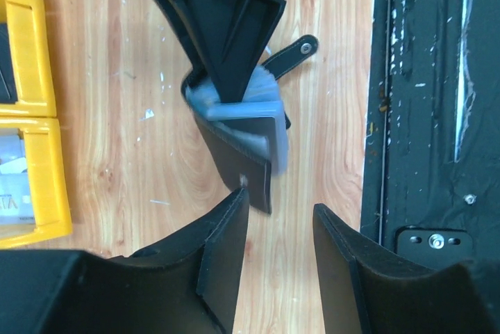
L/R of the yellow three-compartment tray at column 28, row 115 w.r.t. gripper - left
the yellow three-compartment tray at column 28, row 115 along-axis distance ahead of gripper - 13.4 centimeters
